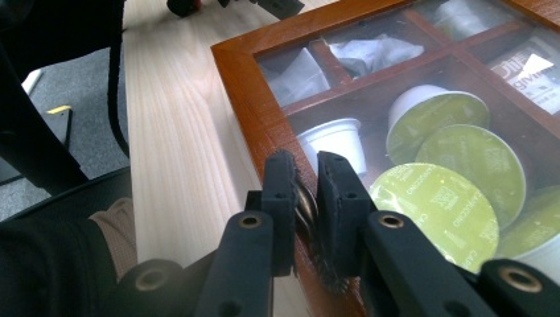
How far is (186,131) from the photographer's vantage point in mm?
235

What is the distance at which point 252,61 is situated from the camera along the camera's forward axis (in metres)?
0.17

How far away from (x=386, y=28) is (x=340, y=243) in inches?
6.40

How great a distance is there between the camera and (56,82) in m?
1.61

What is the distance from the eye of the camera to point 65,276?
235 millimetres

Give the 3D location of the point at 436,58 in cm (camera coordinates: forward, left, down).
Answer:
(16.5, -9.2, -5.8)

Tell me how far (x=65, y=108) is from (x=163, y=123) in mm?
1570

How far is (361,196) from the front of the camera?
7.9 centimetres

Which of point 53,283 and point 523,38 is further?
point 53,283

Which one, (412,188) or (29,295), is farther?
(29,295)

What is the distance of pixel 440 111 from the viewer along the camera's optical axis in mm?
149

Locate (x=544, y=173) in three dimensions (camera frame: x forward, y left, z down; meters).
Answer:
(0.126, -0.118, 0.006)

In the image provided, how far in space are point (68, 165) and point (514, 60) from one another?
1.604 feet

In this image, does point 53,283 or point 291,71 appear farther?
point 53,283

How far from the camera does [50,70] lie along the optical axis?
5.525ft

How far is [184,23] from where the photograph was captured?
326mm

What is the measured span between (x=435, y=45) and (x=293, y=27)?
88 millimetres
